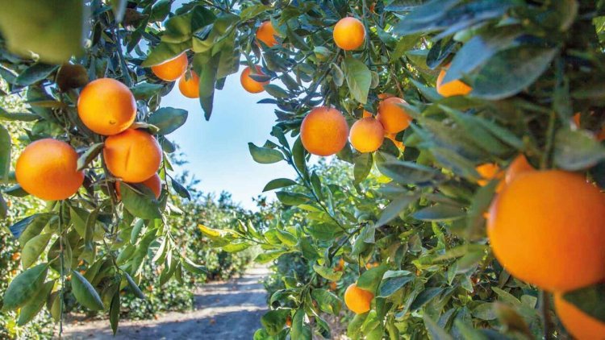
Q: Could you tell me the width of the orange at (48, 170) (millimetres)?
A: Edge to edge, the orange at (48, 170) spans 75mm.
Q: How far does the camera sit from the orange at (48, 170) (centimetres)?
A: Measured from the camera, the orange at (48, 170) is 63.9cm away.
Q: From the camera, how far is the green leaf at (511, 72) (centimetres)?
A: The distance from the camera to the green leaf at (511, 72) is 39.3cm.
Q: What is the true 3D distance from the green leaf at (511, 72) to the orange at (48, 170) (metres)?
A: Taking depth into account, the green leaf at (511, 72) and the orange at (48, 170) are 0.528m apart.
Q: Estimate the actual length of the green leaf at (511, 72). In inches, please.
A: The maximum extent of the green leaf at (511, 72) is roughly 2.8in.
